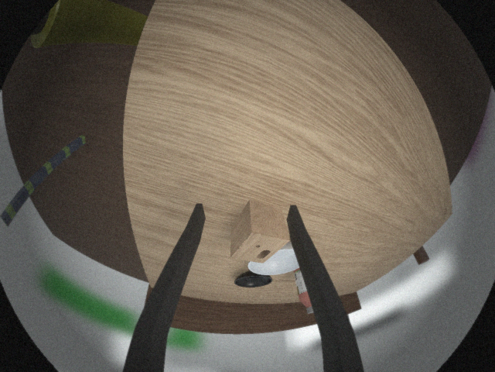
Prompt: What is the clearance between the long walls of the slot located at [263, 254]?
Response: around 1.2 cm

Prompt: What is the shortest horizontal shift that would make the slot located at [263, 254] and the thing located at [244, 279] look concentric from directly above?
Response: around 20.7 cm

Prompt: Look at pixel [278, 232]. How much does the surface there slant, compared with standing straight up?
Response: around 0 deg

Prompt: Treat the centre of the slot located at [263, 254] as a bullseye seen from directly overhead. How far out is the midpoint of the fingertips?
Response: around 11.6 cm

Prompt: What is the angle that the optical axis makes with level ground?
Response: around 52 deg

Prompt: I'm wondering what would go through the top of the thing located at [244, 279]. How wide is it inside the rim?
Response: around 8.7 cm

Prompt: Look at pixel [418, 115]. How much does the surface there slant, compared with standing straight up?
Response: around 90 deg

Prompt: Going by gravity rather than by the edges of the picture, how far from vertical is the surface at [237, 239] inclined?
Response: around 0 deg

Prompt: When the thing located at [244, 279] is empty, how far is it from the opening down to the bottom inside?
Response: around 2.1 cm

